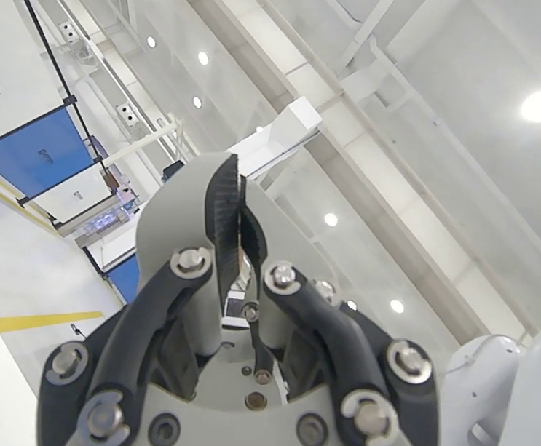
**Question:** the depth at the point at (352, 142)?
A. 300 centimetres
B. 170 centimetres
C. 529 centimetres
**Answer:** C

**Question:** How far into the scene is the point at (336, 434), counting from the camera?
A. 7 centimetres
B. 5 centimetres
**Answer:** A

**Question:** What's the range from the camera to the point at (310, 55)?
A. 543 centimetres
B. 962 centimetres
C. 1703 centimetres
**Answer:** A

